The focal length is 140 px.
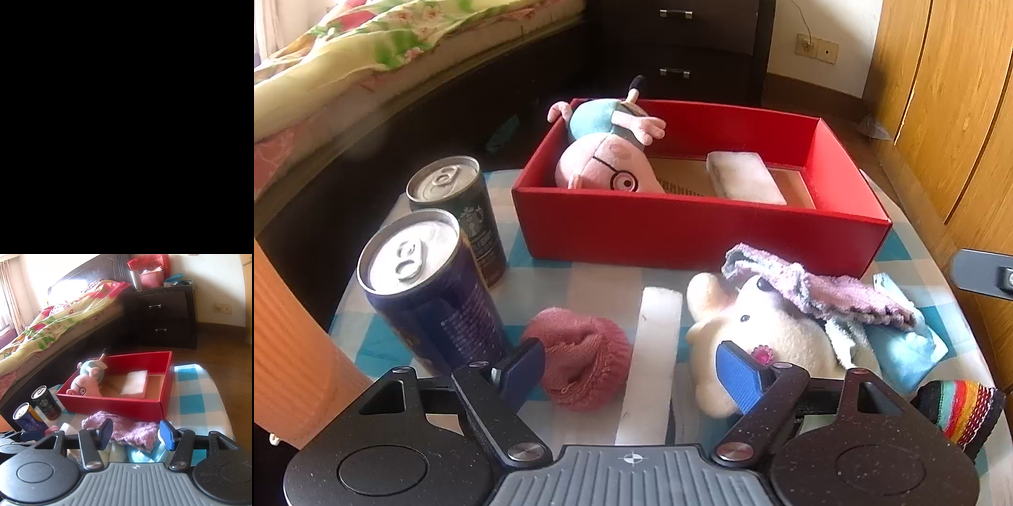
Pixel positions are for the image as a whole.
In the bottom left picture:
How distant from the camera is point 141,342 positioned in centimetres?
118.9

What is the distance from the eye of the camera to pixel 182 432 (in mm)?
85

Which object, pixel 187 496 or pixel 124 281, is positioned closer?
pixel 187 496

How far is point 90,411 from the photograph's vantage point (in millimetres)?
343

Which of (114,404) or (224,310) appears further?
(224,310)

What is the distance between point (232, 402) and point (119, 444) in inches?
23.70

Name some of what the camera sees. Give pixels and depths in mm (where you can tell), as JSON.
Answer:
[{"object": "bed", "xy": [47, 322]}, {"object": "dark nightstand", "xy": [166, 316], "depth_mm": 922}, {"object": "purple cloth", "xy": [131, 428], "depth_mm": 254}]

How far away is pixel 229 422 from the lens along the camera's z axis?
0.753ft

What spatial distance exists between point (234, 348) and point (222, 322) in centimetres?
33.2

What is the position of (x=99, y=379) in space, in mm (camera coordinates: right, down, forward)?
(-74, -3, 397)

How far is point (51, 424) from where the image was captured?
0.37 metres

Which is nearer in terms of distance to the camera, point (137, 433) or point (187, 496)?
point (187, 496)

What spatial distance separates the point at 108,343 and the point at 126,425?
811mm

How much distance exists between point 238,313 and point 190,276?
52.2 centimetres

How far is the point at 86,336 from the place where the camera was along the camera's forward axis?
813 mm

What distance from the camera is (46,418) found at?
0.39m

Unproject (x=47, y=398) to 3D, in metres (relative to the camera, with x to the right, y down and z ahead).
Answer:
(-0.213, 0.046, 0.347)

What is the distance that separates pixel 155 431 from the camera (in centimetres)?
23.4
